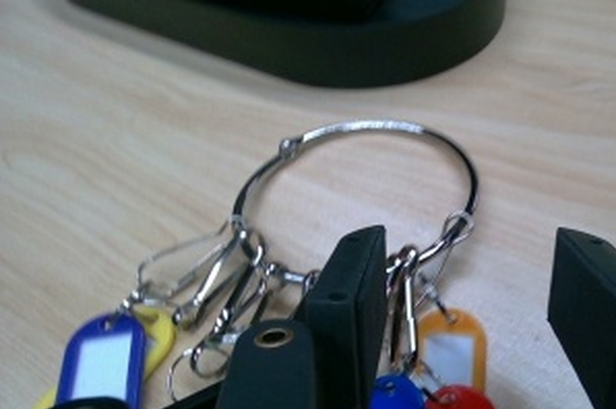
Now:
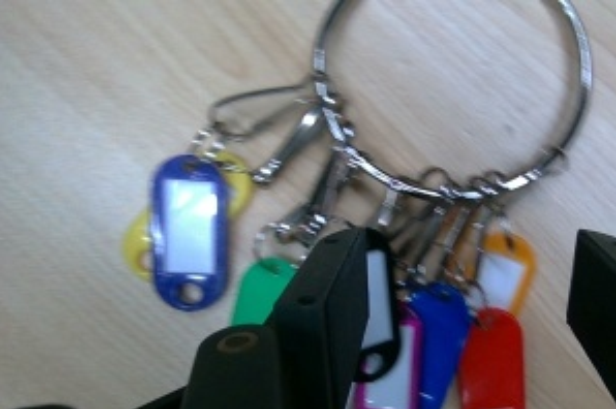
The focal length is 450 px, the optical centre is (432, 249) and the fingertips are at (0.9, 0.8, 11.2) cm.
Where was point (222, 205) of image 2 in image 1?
[139, 353]
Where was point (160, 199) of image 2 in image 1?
[71, 361]
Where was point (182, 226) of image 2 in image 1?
[92, 384]
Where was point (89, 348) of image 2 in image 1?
out of view
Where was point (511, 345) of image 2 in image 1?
out of view
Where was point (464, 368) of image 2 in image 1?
out of view
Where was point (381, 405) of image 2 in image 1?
out of view
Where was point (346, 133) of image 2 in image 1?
[259, 250]
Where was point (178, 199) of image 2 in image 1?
[91, 358]
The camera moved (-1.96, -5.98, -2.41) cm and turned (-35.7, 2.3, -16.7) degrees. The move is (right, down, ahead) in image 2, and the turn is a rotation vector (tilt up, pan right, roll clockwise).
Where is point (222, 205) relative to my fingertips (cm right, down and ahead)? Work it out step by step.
Match in image 1: (139, 353)
Lens distortion: small
With the camera's turn undone = (139, 353) rotated by (35.7, -2.3, 16.7) degrees = (99, -48)
Shift in y = -48 - 205 = -253 px
Pixels from centre = -48 - 249 = -297 px
Depth = (focal length × move down - pixels from centre × move ahead) / shift = (450 × (-5.98) - (-297) × (-2.41)) / (-253) = (-2691 - 715.77) / (-253) = -3406.77 / (-253) = 13.5 cm
Right of the camera = (x - centre x) × depth / focal length = (222 - 432) × 13.5 / 450 = -6.3 cm
Down from the camera = (y - centre y) × depth / focal length = (205 - 249) × 13.5 / 450 = -1.3 cm
Offset = (right, down, depth) - fingertips = (-6.3, -1.3, 13.5) - (0.9, 0.8, 11.2) = (-7.2, -2.1, 2.3) cm
Between the fingers? no
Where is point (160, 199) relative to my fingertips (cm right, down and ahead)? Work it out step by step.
Match in image 1: (71, 361)
Lens distortion: small
With the camera's turn undone = (71, 361) rotated by (35.7, -2.3, 16.7) degrees = (17, -64)
Shift in y = -64 - 199 = -263 px
Pixels from centre = -64 - 249 = -313 px
Depth = (focal length × move down - pixels from centre × move ahead) / shift = (450 × (-5.98) - (-313) × (-2.41)) / (-263) = (-2691 - 754.33) / (-263) = -3445.33 / (-263) = 13.1 cm
Right of the camera = (x - centre x) × depth / focal length = (160 - 432) × 13.1 / 450 = -7.9 cm
Down from the camera = (y - centre y) × depth / focal length = (199 - 249) × 13.1 / 450 = -1.5 cm
Offset = (right, down, depth) - fingertips = (-7.9, -1.5, 13.1) - (0.9, 0.8, 11.2) = (-8.8, -2.3, 1.9) cm
Between the fingers? no
